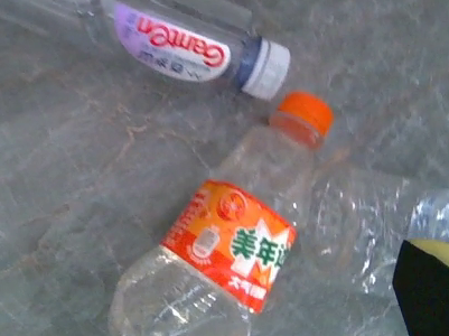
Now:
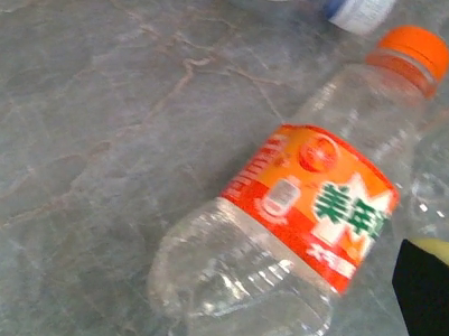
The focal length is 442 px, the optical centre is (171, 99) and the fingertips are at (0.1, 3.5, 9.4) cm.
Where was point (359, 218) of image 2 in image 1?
[265, 252]
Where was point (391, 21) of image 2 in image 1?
[291, 82]
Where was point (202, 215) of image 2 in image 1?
[147, 261]
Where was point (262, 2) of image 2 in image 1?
[184, 82]
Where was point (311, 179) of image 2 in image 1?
[227, 226]
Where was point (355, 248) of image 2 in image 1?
[264, 275]
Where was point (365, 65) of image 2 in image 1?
[268, 127]
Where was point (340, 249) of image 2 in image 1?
[253, 278]
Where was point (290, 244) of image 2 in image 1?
[215, 279]
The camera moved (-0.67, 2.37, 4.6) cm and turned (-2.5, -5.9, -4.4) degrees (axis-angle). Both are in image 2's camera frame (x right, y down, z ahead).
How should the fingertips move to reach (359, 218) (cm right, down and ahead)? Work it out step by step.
Same point in image 1: (265, 252)
Lens distortion: small
Without the rotation = (265, 252) rotated by (2.5, 5.9, 4.4) degrees = (300, 243)
Shift in x = 300 - 359 = -59 px
Pixels from centre = 300 - 171 = 129 px
Depth = (focal length * move right - pixels from centre * move ahead) / shift = (442 * (-0.67) - 129 * 4.6) / (-59) = (-296.14 - 593.4) / (-59) = -889.54 / (-59) = 15.1 cm
Right of the camera = (x - centre x) * depth / focal length = (359 - 171) * 15.1 / 442 = 6.4 cm
Down from the camera = (y - centre y) * depth / focal length = (218 - 99) * 15.1 / 442 = 4.1 cm
Offset = (right, down, depth) - fingertips = (6.4, 4.1, 15.1) - (0.1, 3.5, 9.4) = (6.3, 0.6, 5.7) cm
Between the fingers? no
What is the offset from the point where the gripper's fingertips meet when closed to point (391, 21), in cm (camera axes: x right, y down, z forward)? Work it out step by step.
Same point in image 1: (291, 82)
Lens distortion: small
Without the rotation = (291, 82) rotated by (2.5, 5.9, 4.4) degrees = (344, 73)
Shift in y = 73 - 21 = 52 px
Pixels from centre = 73 - 99 = -26 px
Depth = (focal length * move down - pixels from centre * move ahead) / shift = (442 * 2.37 - (-26) * 4.6) / 52 = (1047.54 - (-119.6)) / 52 = 1167.14 / 52 = 22.4 cm
Right of the camera = (x - centre x) * depth / focal length = (391 - 171) * 22.4 / 442 = 11.1 cm
Down from the camera = (y - centre y) * depth / focal length = (21 - 99) * 22.4 / 442 = -4.0 cm
Offset = (right, down, depth) - fingertips = (11.1, -4.0, 22.4) - (0.1, 3.5, 9.4) = (11.0, -7.5, 13.0) cm
Between the fingers? no
